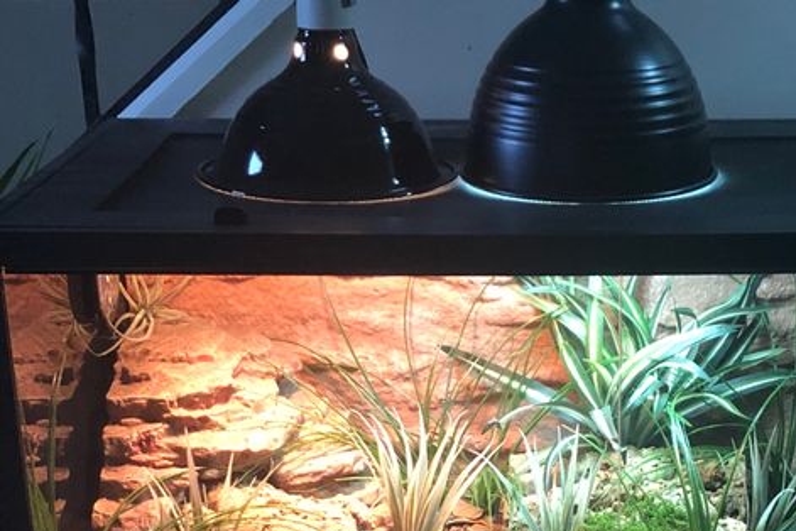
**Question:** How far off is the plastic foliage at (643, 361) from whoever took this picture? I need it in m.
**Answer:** 1.84 metres, roughly.

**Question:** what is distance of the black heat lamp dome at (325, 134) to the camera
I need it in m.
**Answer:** 1.78 metres from the camera.

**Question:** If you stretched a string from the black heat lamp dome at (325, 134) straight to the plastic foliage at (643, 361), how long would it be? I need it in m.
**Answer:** Looks like 0.31 metres.

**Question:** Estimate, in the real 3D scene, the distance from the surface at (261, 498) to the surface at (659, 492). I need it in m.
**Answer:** Roughly 0.33 metres in a straight line.

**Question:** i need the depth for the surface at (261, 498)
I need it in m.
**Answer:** The surface at (261, 498) sits about 1.86 metres away.

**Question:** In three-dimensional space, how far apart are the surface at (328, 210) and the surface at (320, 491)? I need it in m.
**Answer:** ~0.24 metres

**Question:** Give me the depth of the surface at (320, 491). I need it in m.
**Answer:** Its depth is about 1.86 metres.

